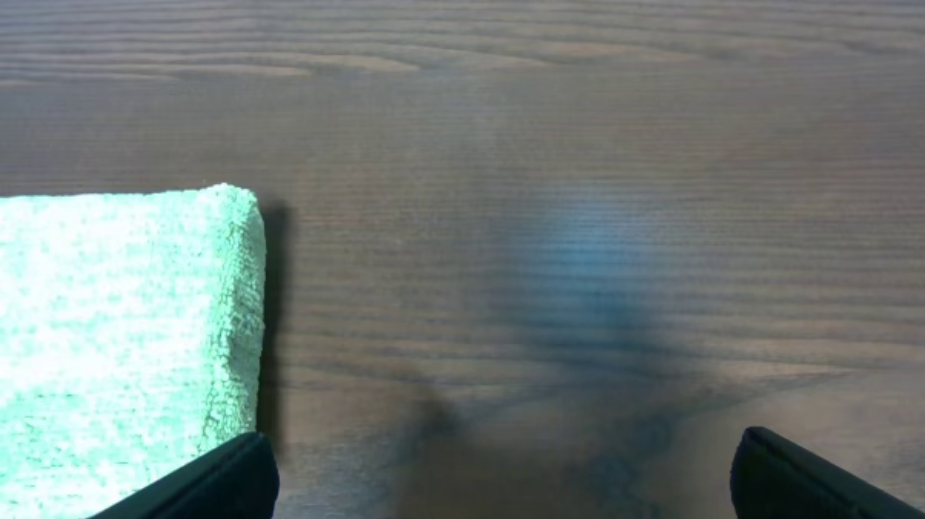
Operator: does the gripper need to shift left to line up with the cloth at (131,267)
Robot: Yes
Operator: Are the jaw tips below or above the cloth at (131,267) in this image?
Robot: Below
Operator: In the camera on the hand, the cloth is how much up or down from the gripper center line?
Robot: Up by 1 mm
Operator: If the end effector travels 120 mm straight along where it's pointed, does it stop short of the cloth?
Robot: No
